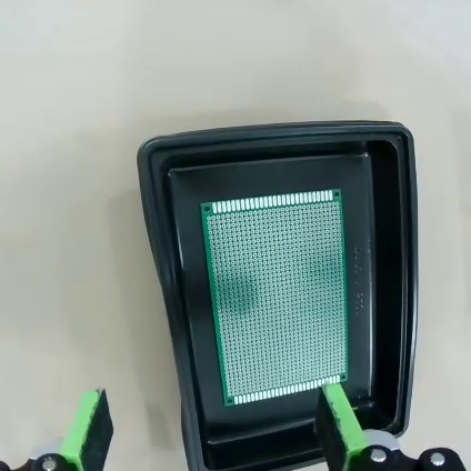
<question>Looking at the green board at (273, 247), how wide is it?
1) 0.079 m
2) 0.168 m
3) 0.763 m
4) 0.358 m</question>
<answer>1</answer>
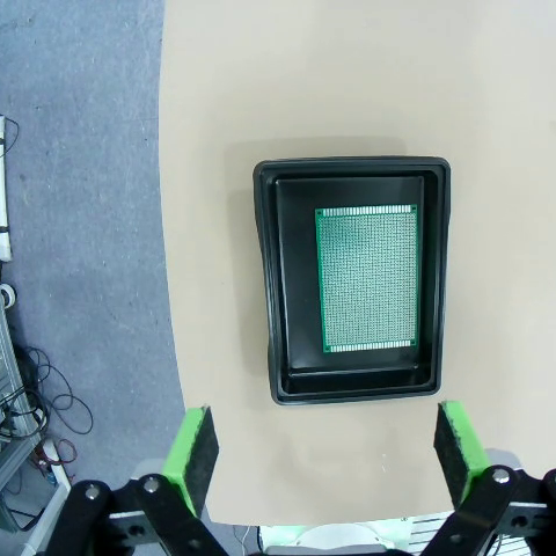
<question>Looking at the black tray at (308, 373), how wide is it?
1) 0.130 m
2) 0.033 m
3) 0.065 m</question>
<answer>1</answer>
